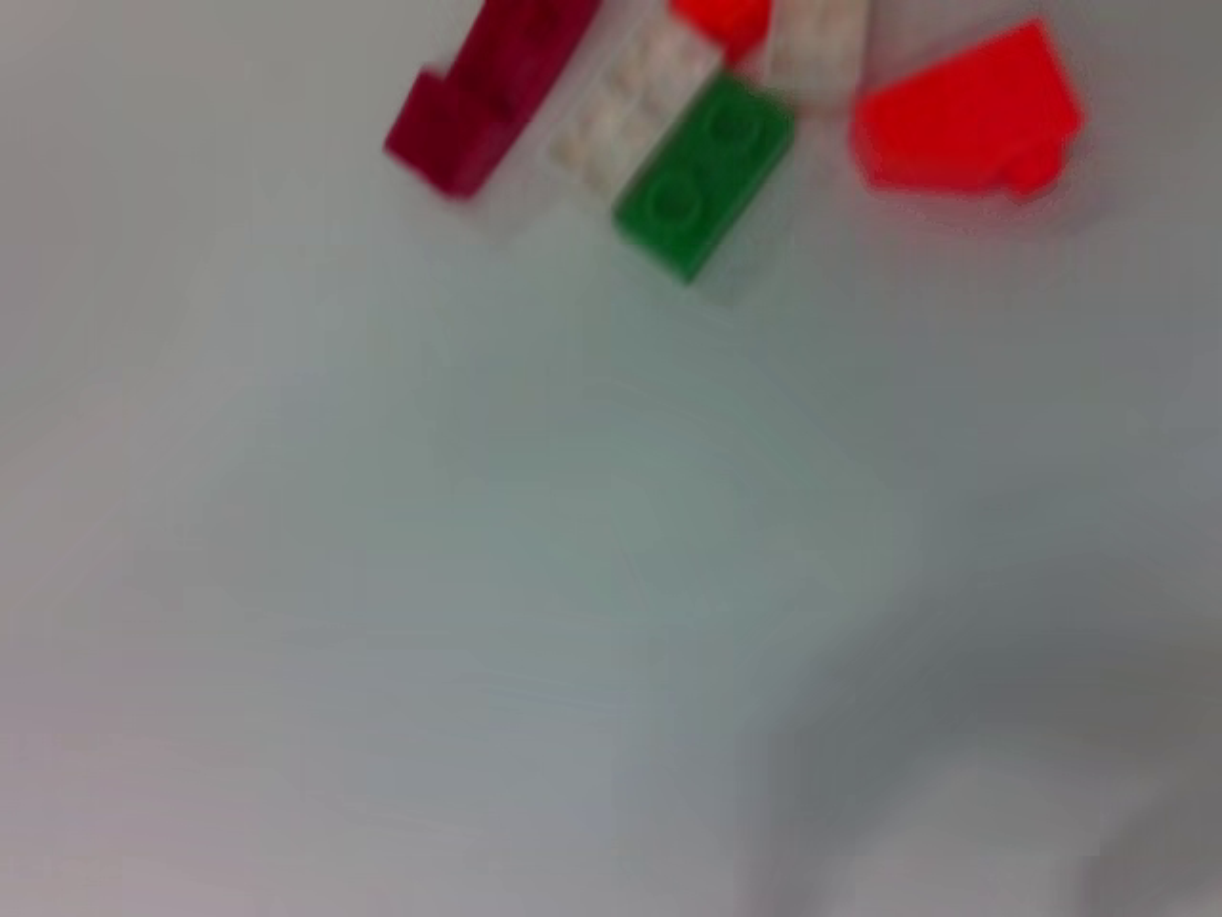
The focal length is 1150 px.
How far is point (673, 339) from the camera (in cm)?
20.5
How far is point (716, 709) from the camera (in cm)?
19.9
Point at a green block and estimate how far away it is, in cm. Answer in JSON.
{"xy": [732, 138], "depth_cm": 19.8}
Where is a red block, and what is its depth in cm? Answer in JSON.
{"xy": [982, 123], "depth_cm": 18.9}
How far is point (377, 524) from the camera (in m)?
0.208
